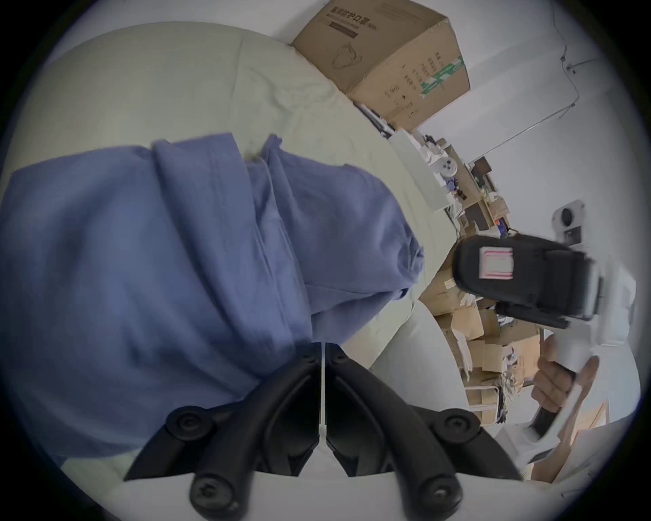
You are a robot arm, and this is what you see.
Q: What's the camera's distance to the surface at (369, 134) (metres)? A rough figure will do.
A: 0.41 m
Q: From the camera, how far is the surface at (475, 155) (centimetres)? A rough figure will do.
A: 181 cm
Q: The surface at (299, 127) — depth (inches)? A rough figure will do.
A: 9 in
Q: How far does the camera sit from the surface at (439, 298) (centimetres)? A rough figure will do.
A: 108 cm
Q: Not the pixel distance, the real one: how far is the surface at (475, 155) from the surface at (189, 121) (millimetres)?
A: 3009 mm
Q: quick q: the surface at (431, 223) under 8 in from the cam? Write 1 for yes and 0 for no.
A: 0
